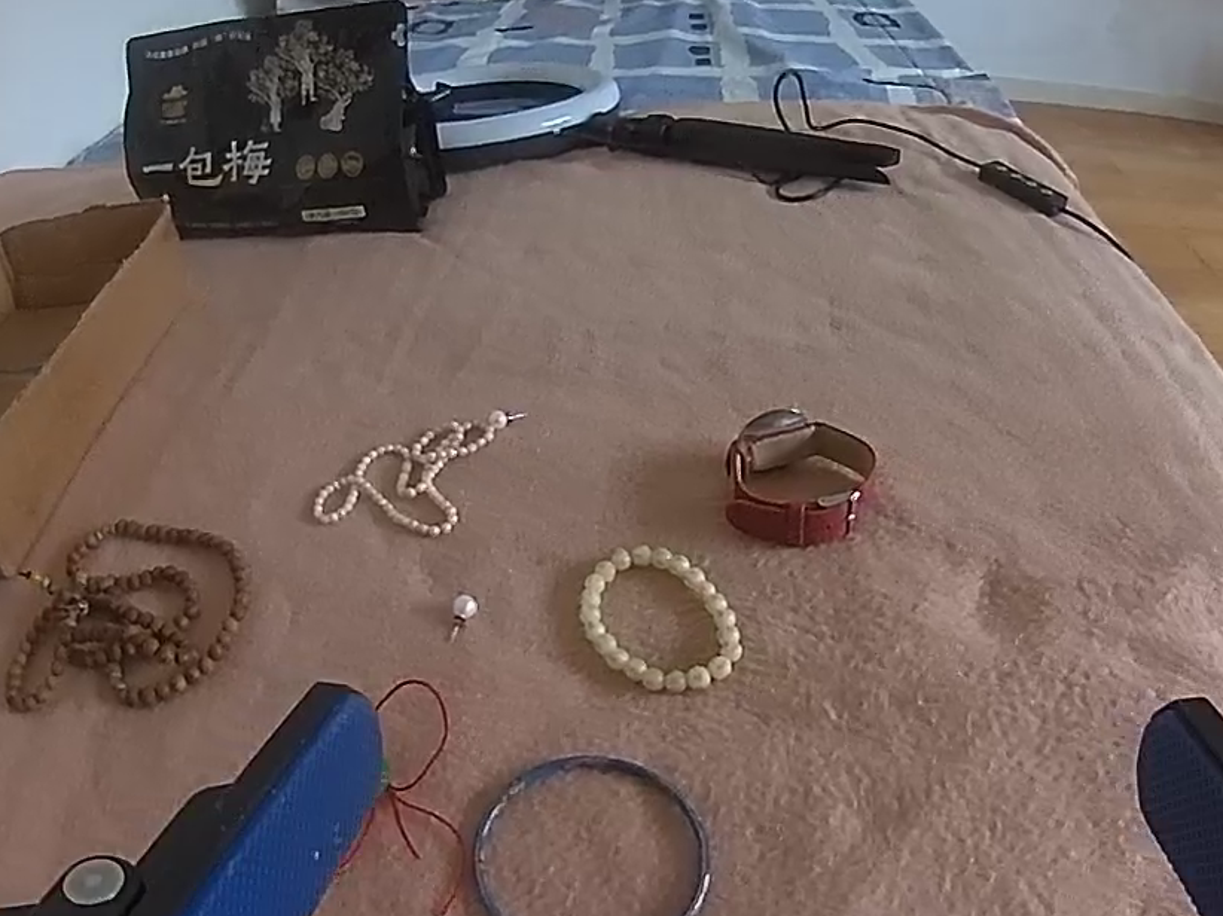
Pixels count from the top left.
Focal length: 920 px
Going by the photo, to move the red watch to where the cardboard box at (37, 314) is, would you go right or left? Left
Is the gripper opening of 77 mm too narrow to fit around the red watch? No
